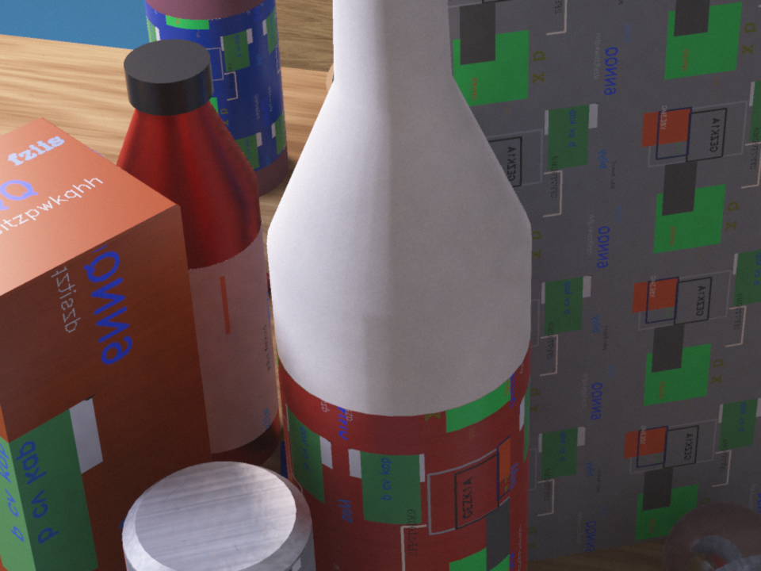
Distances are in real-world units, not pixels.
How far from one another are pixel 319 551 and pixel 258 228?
148 millimetres

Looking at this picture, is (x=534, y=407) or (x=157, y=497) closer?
(x=157, y=497)

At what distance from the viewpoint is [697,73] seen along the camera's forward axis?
22.32 inches

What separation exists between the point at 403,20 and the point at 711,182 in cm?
16.1

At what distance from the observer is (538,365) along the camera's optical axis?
0.625m

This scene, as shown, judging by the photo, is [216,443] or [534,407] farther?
[216,443]

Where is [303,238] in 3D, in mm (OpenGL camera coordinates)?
(-21, 13, -509)

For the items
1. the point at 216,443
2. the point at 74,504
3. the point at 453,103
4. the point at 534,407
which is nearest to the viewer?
the point at 453,103

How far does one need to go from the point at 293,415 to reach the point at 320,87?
432mm

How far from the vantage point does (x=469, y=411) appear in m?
0.528

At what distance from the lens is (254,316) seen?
0.689m

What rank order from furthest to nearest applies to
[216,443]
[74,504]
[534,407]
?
1. [216,443]
2. [534,407]
3. [74,504]

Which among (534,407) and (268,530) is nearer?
(268,530)

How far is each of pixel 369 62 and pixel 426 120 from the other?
0.90 inches

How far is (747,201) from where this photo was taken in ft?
1.970

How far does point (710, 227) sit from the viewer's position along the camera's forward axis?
604 millimetres

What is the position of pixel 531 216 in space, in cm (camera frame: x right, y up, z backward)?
(4.8, 2.2, -58.7)

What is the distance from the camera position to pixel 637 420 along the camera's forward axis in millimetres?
649

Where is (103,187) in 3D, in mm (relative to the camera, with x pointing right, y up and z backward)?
(-81, 29, -539)

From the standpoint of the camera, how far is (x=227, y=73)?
833 millimetres

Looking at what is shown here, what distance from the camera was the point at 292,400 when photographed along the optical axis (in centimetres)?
54.5

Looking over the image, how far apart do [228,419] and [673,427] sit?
16.9cm

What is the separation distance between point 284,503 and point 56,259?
0.093m
